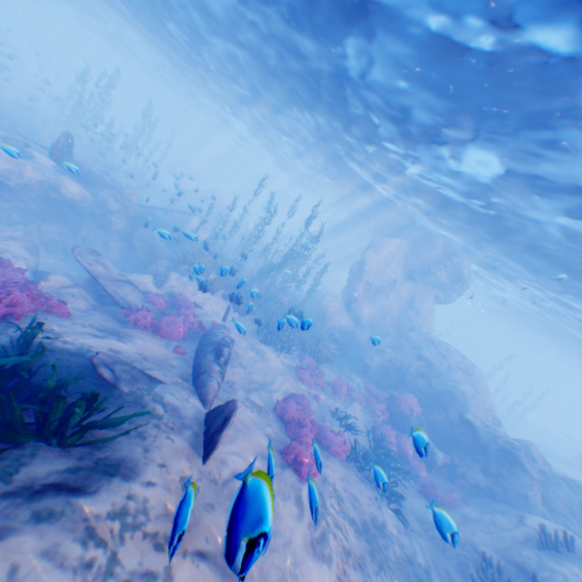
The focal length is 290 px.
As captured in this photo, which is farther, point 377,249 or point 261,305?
point 377,249

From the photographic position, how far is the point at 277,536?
17.6ft

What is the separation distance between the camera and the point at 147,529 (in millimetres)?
3084

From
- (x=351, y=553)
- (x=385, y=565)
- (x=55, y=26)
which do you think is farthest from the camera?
(x=55, y=26)

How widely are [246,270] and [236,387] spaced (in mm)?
15828

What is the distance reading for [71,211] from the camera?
1875 cm

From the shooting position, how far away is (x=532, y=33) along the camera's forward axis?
646 cm

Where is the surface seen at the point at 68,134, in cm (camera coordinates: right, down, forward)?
(-1197, -844, 1566)

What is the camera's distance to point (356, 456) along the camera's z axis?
11828mm

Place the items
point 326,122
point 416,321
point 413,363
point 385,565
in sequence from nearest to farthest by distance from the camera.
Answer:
point 385,565
point 326,122
point 413,363
point 416,321

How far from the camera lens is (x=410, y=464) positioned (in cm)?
1396

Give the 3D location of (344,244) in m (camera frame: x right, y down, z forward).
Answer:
(7.45, -6.56, 40.75)

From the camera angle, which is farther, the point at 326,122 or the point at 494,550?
the point at 326,122

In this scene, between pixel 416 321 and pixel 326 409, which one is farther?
pixel 416 321

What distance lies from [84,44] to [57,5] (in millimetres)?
29989

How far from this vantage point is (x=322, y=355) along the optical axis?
18.0 m

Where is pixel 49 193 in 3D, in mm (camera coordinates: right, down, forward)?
(-14208, -5753, 17125)

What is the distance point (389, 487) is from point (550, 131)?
1304cm

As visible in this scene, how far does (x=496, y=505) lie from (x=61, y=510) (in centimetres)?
1602

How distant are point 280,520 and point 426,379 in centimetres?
1526

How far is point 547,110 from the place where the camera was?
793 cm

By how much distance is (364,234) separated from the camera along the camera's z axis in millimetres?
36250

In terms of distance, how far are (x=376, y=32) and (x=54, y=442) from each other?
12.8m
